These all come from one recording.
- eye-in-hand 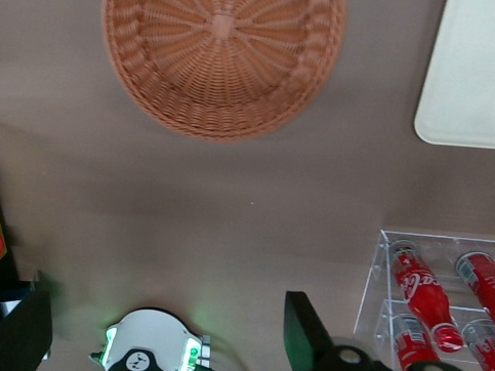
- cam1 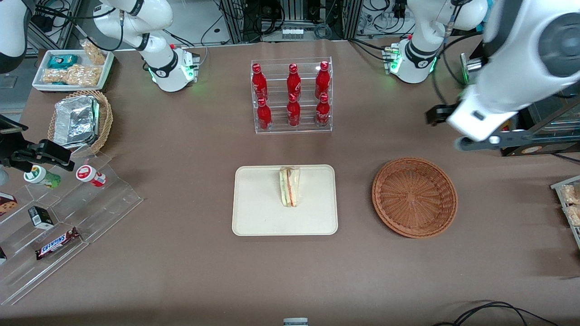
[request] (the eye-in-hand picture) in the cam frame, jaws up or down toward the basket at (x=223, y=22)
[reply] up
